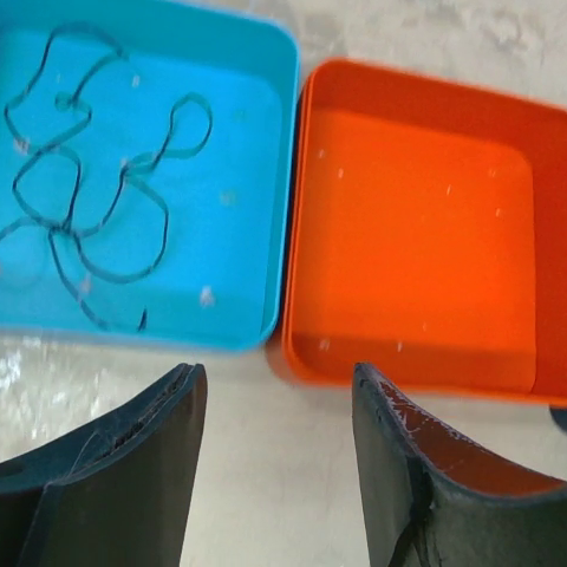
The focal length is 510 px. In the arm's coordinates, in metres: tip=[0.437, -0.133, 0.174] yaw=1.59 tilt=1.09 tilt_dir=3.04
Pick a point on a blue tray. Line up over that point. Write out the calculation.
Blue tray: at (221, 56)
Where the gripper would land: (228, 393)
Gap right in the image ~ -0.015 m
Gap up in the image ~ 0.202 m
Image right, in the arm's axes = (cos(yaw), sin(yaw)) = (cos(1.59), sin(1.59)) = (-0.019, 1.000)
Image up, in the arm's axes = (-sin(yaw), cos(yaw)) = (-1.000, -0.019)
Move = gap right * image right + gap up * image up = -0.015 * (-0.019, 1.000) + 0.202 * (-1.000, -0.019) = (-0.202, -0.019) m
Goal = tip + move = (0.437, -0.133) + (-0.202, -0.019) = (0.235, -0.152) m
Length of the move = sqrt((-0.202)**2 + (-0.019)**2) = 0.203 m
Lined up before the move (within 0.02 m)? 0.203 >= 0.02, so no
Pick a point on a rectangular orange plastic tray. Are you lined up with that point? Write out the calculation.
Rectangular orange plastic tray: at (441, 292)
Where the gripper would land: (228, 393)
Gap right in the image ~ 0.136 m
Gap up in the image ~ 0.066 m
Image right, in the arm's axes = (cos(yaw), sin(yaw)) = (cos(1.59), sin(1.59)) = (-0.019, 1.000)
Image up, in the arm's axes = (-sin(yaw), cos(yaw)) = (-1.000, -0.019)
Move = gap right * image right + gap up * image up = 0.136 * (-0.019, 1.000) + 0.066 * (-1.000, -0.019) = (-0.069, 0.135) m
Goal = tip + move = (0.437, -0.133) + (-0.069, 0.135) = (0.368, 0.002) m
Length of the move = sqrt((-0.069)**2 + 0.135**2) = 0.152 m
Lined up (within 0.02 m)? 0.152 >= 0.02, so no
